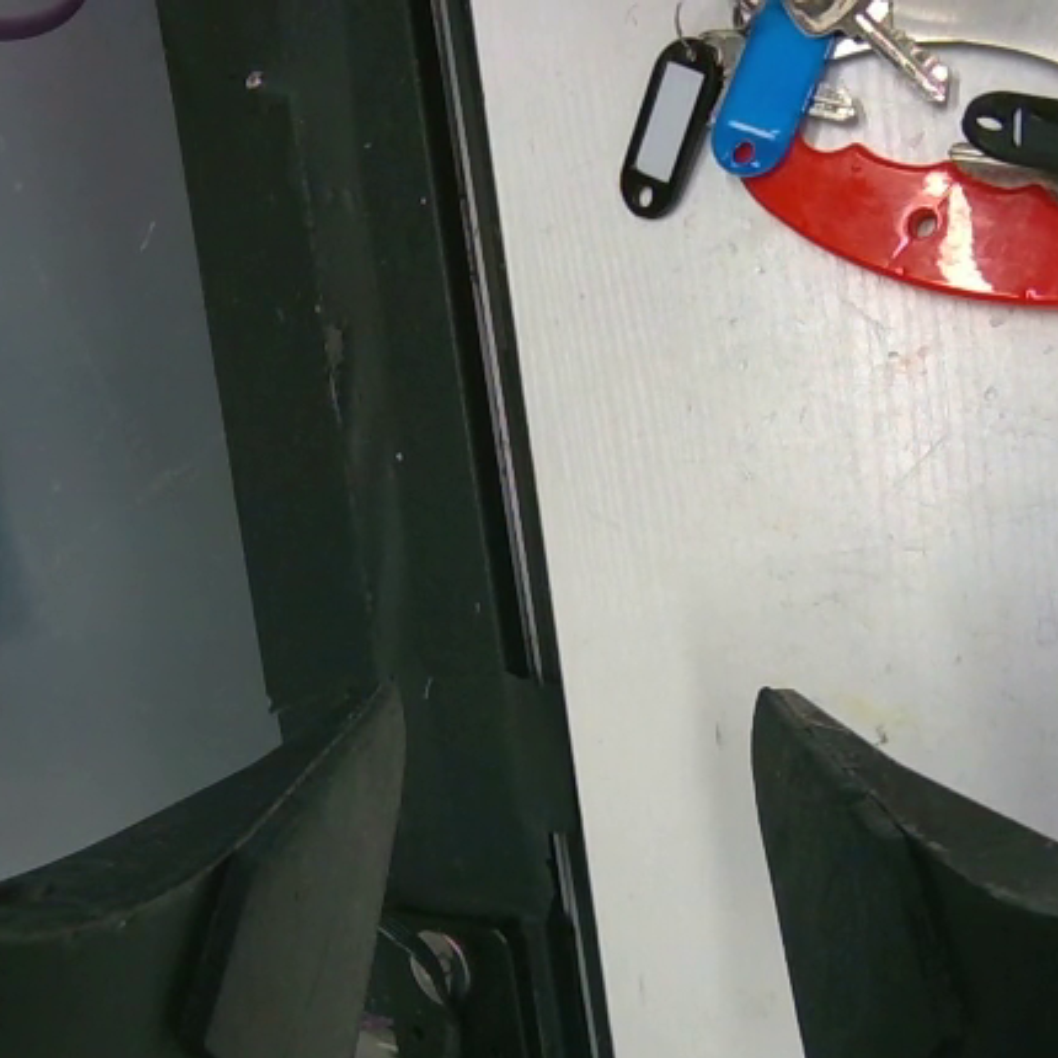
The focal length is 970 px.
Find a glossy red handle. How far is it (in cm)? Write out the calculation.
Location: (933, 227)
Edges: (949, 290), (978, 184)
Span in pixels = √((978 - 949)² + (290 - 184)²) = 110 px
Physical span ≈ 2.6 cm
Depth = focal length × physical span / span in pixels = 970 × 2.6 / 110 = 22.9 cm
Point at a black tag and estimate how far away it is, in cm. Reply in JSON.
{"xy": [687, 79], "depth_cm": 27.1}
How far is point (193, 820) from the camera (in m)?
0.092
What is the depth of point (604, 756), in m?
0.322
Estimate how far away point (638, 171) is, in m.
0.283
